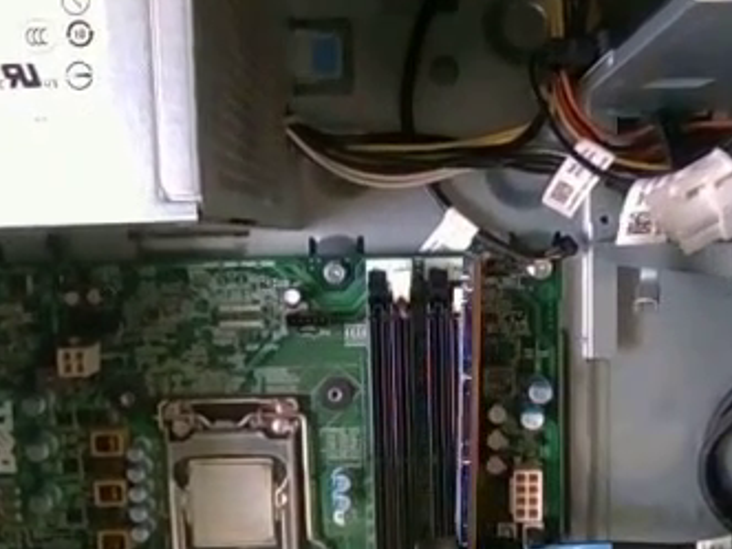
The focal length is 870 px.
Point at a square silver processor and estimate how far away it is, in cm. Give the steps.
Location: (237, 450)
Opposite edges: (168, 492), (309, 485)
Apparent size = √((309 - 168)² + (492 - 485)²) = 141 px
True size ≈ 5.0 cm
Distance from the camera = focal length · true size / apparent size = 870 · 5.0 / 141 = 30.9 cm
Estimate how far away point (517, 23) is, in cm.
31.0
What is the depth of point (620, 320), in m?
0.326
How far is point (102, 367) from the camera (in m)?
0.313
